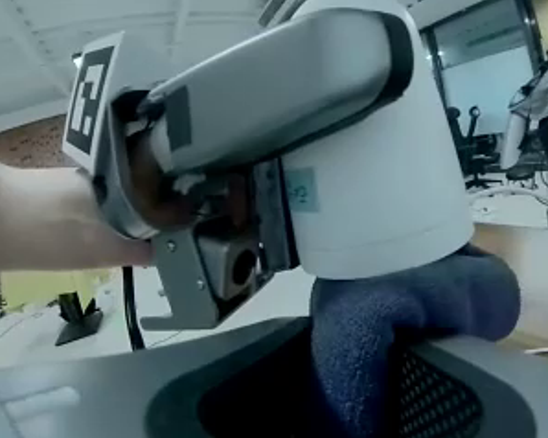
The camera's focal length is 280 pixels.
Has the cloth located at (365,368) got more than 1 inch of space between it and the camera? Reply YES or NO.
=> YES
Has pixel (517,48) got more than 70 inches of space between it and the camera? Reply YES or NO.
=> YES
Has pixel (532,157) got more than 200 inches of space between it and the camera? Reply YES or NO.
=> NO
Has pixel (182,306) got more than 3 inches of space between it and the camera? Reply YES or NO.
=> YES
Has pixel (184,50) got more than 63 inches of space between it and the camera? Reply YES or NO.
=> YES
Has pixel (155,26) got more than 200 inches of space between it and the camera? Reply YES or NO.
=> NO
